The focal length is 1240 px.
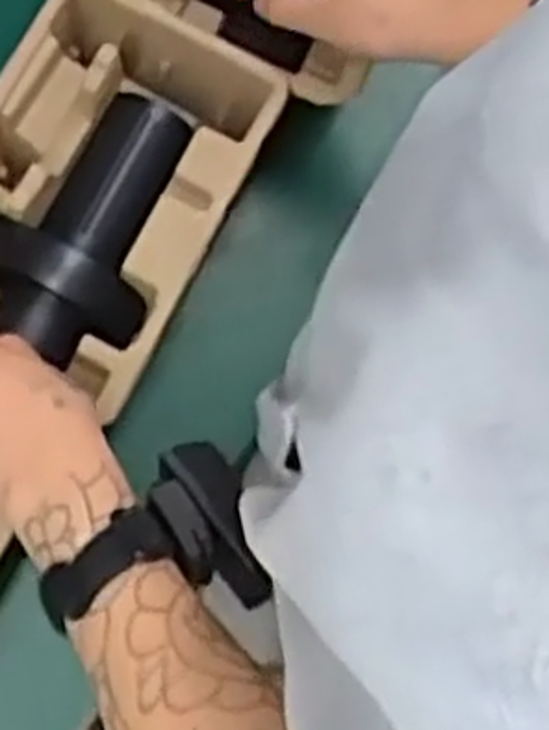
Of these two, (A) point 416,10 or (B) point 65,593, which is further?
(A) point 416,10

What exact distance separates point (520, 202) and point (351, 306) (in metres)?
0.089

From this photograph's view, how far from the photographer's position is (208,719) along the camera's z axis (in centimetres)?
46.0

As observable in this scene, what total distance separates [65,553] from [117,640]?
0.049 metres

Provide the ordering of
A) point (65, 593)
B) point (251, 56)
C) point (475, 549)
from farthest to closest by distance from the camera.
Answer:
point (251, 56) > point (65, 593) > point (475, 549)

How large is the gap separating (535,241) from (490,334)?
0.029 m

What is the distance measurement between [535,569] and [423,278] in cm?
12.8

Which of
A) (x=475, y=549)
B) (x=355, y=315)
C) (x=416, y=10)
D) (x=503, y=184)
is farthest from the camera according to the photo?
(x=416, y=10)

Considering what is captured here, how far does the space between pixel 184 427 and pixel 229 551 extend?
356mm

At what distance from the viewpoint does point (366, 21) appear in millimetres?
625

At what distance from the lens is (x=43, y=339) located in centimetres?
67.2

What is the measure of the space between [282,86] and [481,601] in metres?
0.443

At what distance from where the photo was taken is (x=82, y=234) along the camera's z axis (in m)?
0.674

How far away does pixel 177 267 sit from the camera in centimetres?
66.0

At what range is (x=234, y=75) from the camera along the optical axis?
2.335 ft

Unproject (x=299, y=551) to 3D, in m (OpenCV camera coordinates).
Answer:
(0.006, 0.052, 0.365)

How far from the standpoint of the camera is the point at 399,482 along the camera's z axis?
31.6 centimetres

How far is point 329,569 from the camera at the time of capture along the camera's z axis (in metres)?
0.347

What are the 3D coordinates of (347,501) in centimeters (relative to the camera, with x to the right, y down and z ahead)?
(1.8, 3.5, 33.5)

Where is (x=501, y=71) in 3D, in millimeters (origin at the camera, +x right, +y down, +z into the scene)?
(67, -87, 371)

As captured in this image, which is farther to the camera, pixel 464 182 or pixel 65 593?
pixel 65 593

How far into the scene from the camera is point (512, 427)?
0.953 ft

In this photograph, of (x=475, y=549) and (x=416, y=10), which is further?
(x=416, y=10)
